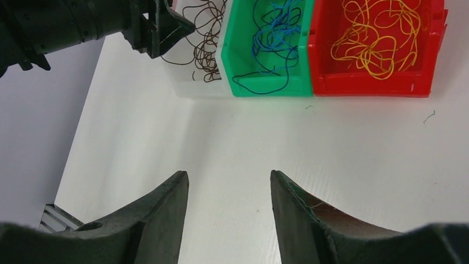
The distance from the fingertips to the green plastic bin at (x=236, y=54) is twenty-seven centimetres.
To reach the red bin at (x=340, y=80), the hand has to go right.
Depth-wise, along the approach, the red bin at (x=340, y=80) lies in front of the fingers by seventeen centimetres.
